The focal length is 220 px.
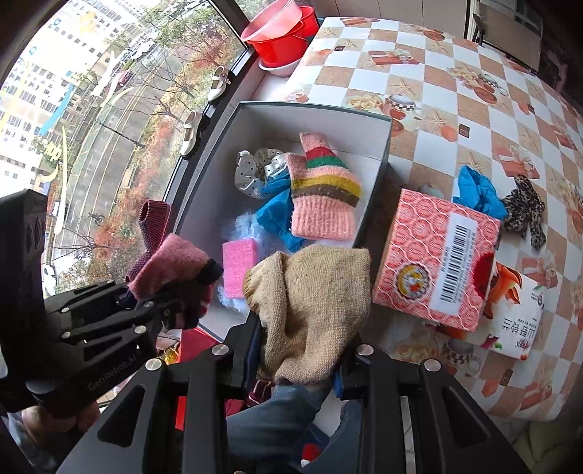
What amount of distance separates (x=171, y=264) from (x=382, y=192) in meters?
0.260

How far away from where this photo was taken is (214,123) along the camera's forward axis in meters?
0.956

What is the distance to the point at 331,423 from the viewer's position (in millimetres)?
723

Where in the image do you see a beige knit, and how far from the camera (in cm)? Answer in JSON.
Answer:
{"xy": [313, 302], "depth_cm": 8.6}

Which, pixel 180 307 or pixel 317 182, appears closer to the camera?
pixel 180 307

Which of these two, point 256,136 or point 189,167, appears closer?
point 256,136

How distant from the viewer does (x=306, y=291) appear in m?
0.089

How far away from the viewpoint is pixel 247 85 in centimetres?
104.0

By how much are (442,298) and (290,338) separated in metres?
0.094

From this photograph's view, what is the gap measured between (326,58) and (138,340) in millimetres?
522

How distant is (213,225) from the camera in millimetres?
306

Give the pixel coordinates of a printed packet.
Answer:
(518, 313)

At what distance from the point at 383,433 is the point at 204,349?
69.2 cm

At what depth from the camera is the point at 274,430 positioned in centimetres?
27.9

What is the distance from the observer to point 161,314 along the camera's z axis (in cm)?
12.2

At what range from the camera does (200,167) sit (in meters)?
0.989

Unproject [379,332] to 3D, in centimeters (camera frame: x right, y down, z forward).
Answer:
(10.6, 10.3, 25.1)

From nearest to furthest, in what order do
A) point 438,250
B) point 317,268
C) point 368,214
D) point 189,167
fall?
point 317,268 → point 438,250 → point 368,214 → point 189,167

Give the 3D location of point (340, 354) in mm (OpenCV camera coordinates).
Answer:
(17, 39, 75)
